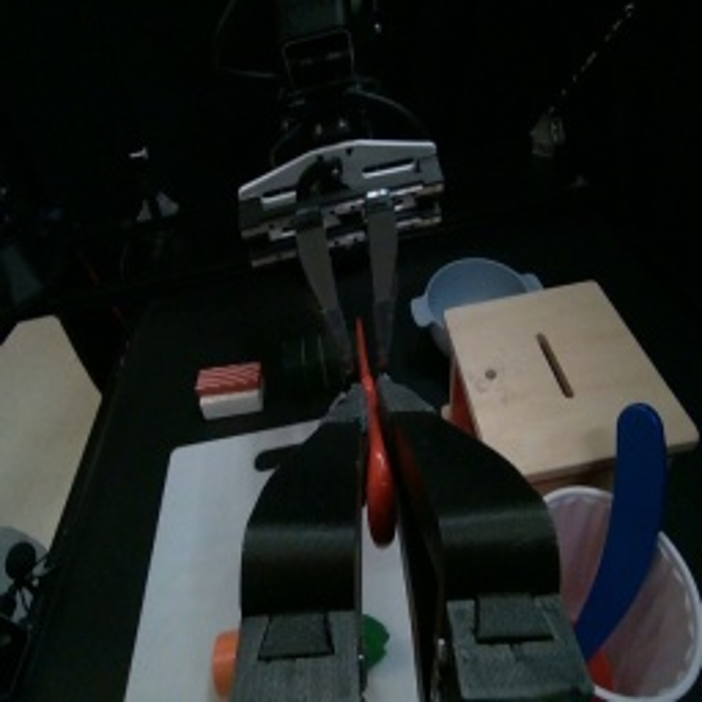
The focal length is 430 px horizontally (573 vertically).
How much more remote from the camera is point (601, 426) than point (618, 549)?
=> 4.7 cm
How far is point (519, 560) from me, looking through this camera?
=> 7.1 cm
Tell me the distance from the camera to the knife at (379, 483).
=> 10.2 cm
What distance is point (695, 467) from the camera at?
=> 42.7 cm
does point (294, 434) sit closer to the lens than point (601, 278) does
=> yes
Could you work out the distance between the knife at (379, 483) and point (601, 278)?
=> 63.7 cm
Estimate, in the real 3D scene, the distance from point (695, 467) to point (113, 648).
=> 57.2 cm
